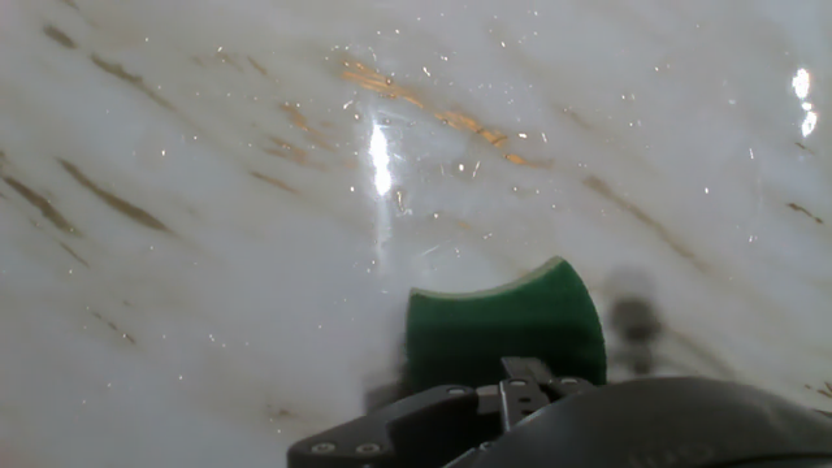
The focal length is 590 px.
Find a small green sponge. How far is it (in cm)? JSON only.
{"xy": [527, 319], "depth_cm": 30.1}
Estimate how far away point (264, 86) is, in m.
0.324
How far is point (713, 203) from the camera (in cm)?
33.0
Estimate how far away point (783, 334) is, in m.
0.330
